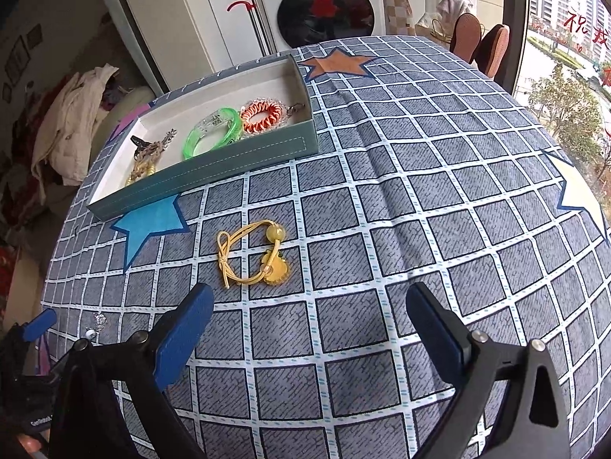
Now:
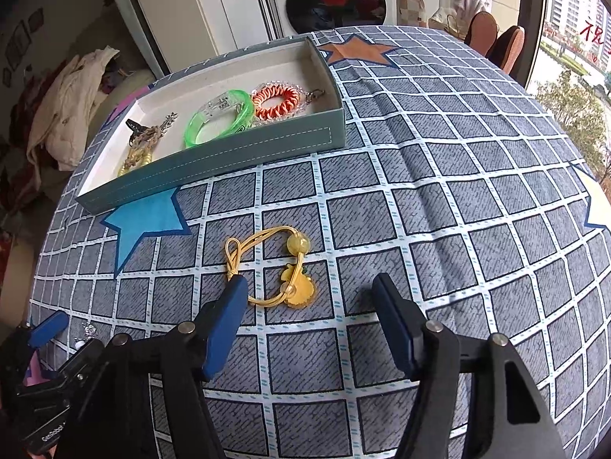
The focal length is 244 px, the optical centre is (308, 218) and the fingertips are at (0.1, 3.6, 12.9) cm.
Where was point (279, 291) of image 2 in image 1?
[259, 271]
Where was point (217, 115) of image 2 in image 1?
[211, 130]
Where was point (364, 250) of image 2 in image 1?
[331, 236]
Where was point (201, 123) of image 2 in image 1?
[198, 138]
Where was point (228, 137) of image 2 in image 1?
[220, 149]
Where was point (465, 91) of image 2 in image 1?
[436, 93]
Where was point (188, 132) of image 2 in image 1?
[186, 146]
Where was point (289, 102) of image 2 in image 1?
[271, 116]
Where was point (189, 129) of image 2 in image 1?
[187, 143]
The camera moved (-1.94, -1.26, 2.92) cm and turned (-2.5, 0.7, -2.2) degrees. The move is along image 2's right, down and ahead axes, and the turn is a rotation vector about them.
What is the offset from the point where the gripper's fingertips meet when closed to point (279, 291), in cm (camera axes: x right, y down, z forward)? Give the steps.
Same point in image 1: (259, 271)
Lens distortion: small
With the camera's turn undone = (259, 271) rotated by (2.5, -0.7, 2.2) degrees = (255, 258)
Disparity in y = 258 − 291 = -33 px
Pixels from centre = 258 − 218 = 40 px
Depth = (focal length × move down − pixels from centre × move ahead) ÷ disparity = (244 × (-1.26) − 40 × 2.92) ÷ (-33) = (-307.44 − 116.8) ÷ (-33) = -424.24 ÷ (-33) = 12.9 cm
Right of the camera ≈ -1.6 cm
Down from the camera ≈ 4.0 cm
From the fingertips = (right, down, depth) − fingertips = (-1.6, 4.0, 12.9) − (0.1, 3.6, 12.9) = (-1.7, 0.4, 0.0) cm
If I closed now, would that point be between the fingertips? yes
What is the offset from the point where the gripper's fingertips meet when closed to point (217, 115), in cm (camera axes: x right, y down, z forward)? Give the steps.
Same point in image 1: (211, 130)
Lens distortion: too large to triangulate
Depth ≈ 23.9 cm
Right of the camera ≈ -10.1 cm
Down from the camera ≈ -11.4 cm
From the fingertips = (right, down, depth) − fingertips = (-10.1, -11.4, 23.9) − (0.1, 3.6, 12.9) = (-10.2, -15.0, 11.0) cm
If I closed now, would that point be between the fingertips? no
